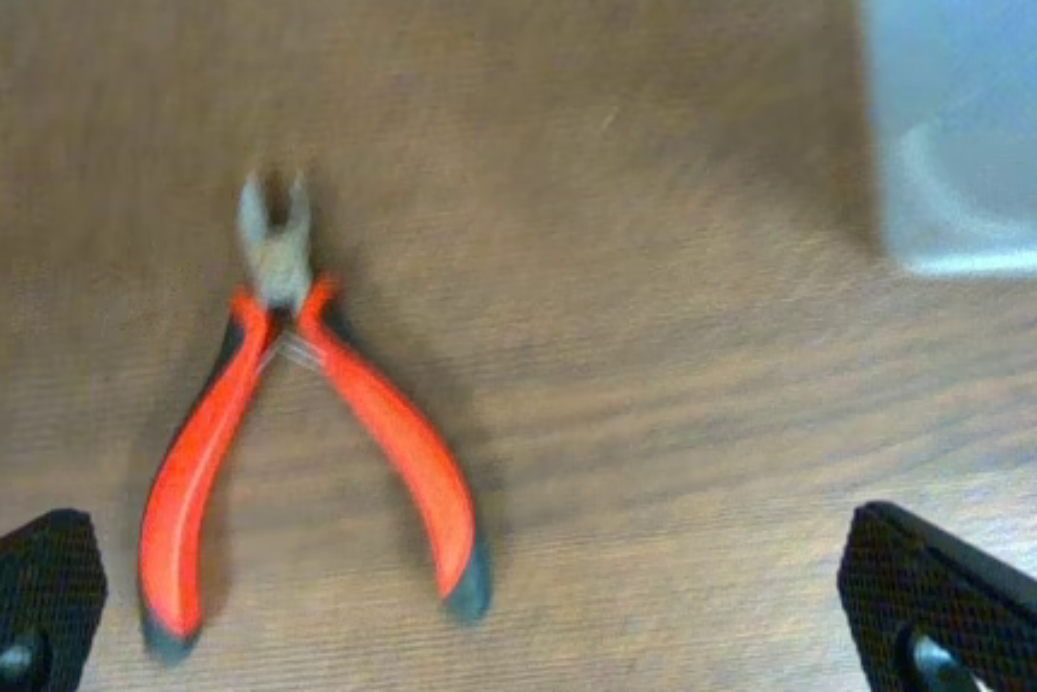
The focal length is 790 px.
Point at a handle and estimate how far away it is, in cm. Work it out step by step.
Position in the image: (198, 449)
Edges: (152, 653), (240, 292)
Apparent span = √((240 - 152)² + (653 - 292)²) = 372 px
Physical span ≈ 8.0 cm
Distance = focal length · physical span / apparent span = 790 · 8.0 / 372 = 17.0 cm
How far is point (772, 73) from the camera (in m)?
0.194
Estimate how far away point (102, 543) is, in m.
0.181
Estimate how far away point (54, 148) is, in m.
0.195
